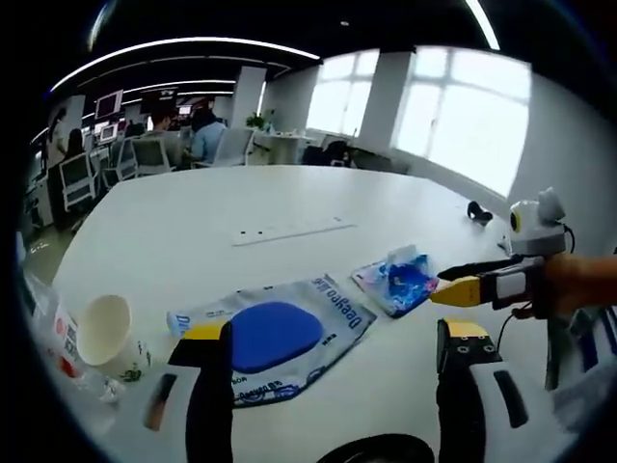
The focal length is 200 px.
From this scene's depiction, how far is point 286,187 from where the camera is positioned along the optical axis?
2.109ft

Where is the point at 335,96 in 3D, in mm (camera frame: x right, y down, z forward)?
(140, -2736, 3282)

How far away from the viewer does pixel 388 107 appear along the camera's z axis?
245.1 cm

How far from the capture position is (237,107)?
4110mm

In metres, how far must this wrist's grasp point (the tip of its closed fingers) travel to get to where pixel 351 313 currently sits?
0.12

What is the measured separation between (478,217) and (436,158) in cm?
174.6

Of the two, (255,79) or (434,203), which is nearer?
(434,203)

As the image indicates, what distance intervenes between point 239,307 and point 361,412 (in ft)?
0.57

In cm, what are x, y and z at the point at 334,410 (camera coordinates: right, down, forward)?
(0.5, 16.1, 14.2)

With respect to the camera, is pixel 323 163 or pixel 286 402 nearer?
pixel 286 402

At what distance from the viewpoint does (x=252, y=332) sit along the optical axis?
0.612 feet

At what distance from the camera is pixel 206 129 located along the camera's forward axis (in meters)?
1.40

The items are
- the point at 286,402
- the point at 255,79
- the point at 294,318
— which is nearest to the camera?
the point at 286,402

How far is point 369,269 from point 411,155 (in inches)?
102.63

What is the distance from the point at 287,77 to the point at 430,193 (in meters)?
5.48

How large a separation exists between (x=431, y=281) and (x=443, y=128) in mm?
2551

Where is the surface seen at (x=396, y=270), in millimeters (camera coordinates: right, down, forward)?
(107, 51, 307)

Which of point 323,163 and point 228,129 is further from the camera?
point 323,163

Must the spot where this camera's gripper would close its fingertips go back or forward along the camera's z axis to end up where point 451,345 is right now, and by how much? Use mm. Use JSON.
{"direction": "back", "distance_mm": 50}

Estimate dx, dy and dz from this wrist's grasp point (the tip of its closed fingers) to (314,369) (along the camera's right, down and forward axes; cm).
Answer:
(-1.1, 7.8, 4.6)

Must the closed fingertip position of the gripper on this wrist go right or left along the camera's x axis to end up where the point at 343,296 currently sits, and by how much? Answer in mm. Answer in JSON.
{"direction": "right", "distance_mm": 21}

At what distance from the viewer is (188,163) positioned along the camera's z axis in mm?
1448

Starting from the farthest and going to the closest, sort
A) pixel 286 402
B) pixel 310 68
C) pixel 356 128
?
pixel 310 68 → pixel 356 128 → pixel 286 402

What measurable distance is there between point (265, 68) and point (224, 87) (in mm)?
1338

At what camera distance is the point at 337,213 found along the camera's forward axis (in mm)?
534

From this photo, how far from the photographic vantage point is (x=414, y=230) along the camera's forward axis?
55.2cm

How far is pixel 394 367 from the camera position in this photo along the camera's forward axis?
0.627 feet
